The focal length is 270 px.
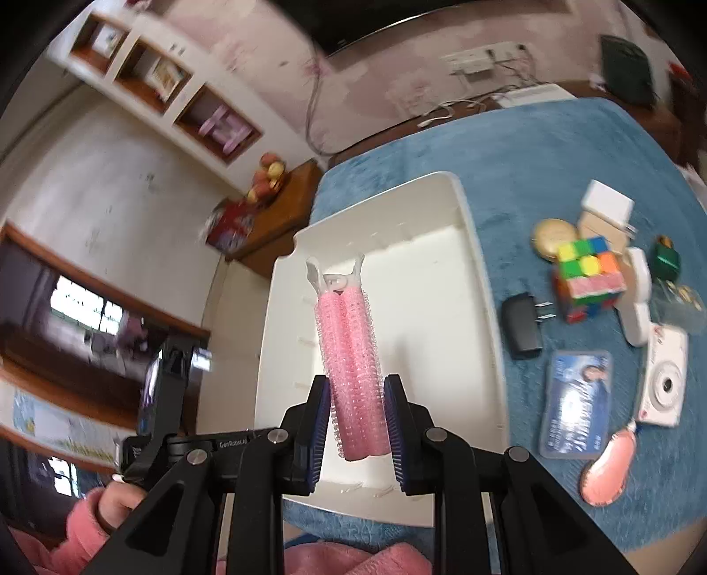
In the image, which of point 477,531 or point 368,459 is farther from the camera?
point 368,459

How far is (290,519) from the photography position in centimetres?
28.3

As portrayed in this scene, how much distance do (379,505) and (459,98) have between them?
136.9cm

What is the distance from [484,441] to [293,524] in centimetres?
27.0

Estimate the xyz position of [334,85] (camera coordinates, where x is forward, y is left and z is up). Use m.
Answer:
(0.863, 0.101, 0.967)

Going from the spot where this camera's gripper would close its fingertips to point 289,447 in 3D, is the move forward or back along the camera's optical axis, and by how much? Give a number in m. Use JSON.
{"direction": "back", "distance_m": 0.055}

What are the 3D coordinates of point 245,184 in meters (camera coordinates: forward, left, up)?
(1.236, 0.590, 0.669)

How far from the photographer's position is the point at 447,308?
0.286 m

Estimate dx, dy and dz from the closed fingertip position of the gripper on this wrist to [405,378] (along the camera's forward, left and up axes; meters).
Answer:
(0.150, -0.049, -0.033)

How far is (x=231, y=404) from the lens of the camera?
5.224 ft

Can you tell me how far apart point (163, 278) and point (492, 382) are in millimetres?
2306

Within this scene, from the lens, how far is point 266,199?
1.076 metres

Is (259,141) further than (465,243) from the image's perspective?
Yes

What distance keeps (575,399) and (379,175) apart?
0.447 metres

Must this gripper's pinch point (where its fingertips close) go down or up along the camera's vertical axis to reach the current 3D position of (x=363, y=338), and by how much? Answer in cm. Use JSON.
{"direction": "up", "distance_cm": 2.5}

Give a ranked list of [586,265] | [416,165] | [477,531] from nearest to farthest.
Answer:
[477,531], [586,265], [416,165]

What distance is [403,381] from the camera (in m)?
0.279

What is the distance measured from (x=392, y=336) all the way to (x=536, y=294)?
6.65 inches

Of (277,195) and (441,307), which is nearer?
(441,307)

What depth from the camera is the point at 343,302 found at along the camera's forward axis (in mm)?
129

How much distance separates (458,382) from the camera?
246mm

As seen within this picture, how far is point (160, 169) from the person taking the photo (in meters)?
1.687

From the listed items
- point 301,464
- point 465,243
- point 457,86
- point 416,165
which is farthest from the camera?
point 457,86

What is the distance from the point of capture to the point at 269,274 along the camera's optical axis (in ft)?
4.383

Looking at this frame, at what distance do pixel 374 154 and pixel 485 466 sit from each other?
1.817ft

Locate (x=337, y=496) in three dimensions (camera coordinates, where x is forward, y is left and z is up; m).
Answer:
(0.225, 0.020, -0.181)

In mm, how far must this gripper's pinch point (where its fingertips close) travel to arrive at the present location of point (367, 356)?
19
